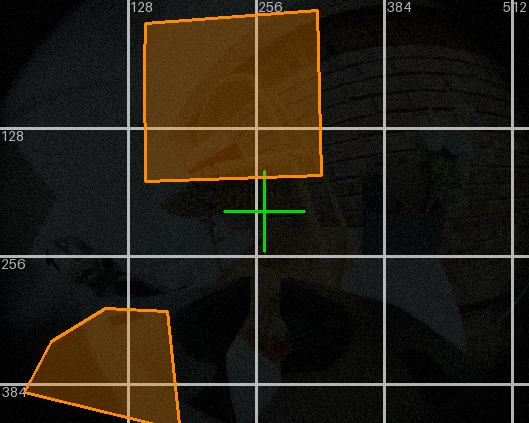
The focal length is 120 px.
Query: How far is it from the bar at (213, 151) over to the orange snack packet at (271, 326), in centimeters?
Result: Somewhere around 20.4 cm.
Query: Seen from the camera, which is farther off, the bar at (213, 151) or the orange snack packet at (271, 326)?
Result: Probably the orange snack packet.
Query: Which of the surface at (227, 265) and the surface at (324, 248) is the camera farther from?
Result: The more distant is the surface at (227, 265).
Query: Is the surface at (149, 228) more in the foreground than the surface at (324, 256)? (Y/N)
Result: N
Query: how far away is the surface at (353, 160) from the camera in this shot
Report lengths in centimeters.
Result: I'd say 32.7 cm.
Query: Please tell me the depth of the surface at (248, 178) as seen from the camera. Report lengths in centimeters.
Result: It's roughly 6.2 cm from the lens.
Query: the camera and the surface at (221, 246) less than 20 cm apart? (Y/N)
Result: N
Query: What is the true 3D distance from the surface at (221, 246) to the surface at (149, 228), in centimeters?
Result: Straight line: 49.4 cm.
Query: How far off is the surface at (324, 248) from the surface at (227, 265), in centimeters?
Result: Just about 33.5 cm.
